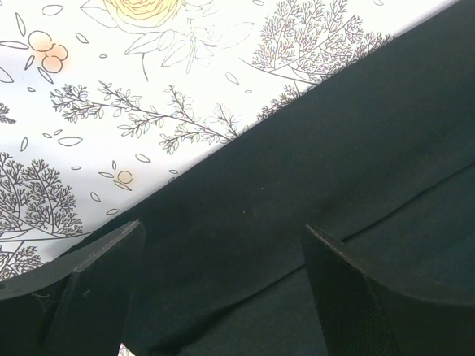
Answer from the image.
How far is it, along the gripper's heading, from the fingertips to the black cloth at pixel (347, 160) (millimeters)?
The black cloth at pixel (347, 160) is 56mm ahead.
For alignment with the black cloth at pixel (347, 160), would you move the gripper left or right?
I'm going with right.
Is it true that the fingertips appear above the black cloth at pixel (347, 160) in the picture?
No.
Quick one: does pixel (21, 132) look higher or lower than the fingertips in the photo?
In the photo, pixel (21, 132) appears higher than the fingertips.
